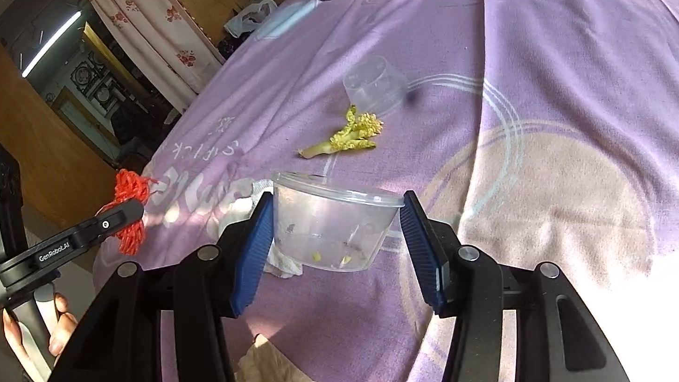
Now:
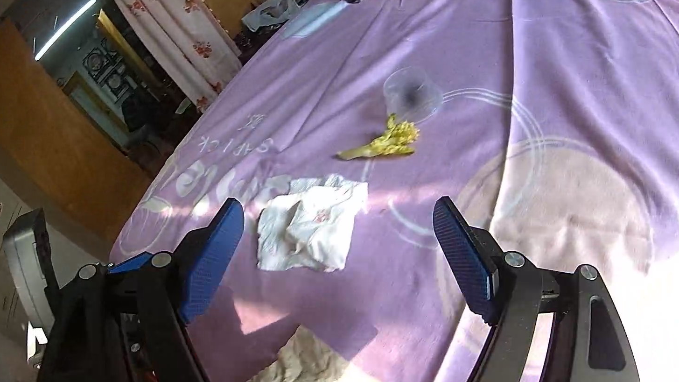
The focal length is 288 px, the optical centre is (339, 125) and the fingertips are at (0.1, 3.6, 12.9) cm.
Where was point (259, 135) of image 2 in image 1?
[227, 138]
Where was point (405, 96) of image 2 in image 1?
[367, 87]
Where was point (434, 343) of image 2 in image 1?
[398, 356]
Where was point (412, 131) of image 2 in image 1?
[373, 124]
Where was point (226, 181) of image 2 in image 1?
[194, 187]
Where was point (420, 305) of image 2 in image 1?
[381, 314]
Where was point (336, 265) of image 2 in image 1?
[293, 271]
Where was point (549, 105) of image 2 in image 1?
[526, 87]
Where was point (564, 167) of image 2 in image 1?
[545, 154]
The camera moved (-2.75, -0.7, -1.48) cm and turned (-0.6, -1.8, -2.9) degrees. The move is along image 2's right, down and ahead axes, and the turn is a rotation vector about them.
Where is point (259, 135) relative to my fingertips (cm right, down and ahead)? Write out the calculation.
Match in image 1: (227, 138)
Lens distortion: too large to triangulate
Depth ≈ 37.2 cm
Right of the camera ≈ -10.7 cm
Down from the camera ≈ 1.2 cm
From the fingertips = (right, down, depth) - fingertips = (-10.7, 1.2, 37.2) - (0.1, 3.6, 12.9) = (-10.8, -2.4, 24.3) cm
If I closed now, would that point be between the fingertips? no
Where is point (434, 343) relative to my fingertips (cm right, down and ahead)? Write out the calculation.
Match in image 1: (398, 356)
Lens distortion: too large to triangulate
Depth ≈ 12.5 cm
Right of the camera ≈ 5.5 cm
Down from the camera ≈ 12.6 cm
From the fingertips = (right, down, depth) - fingertips = (5.5, 12.6, 12.5) - (0.1, 3.6, 12.9) = (5.4, 9.0, -0.4) cm
If I closed now, would that point be between the fingertips? no
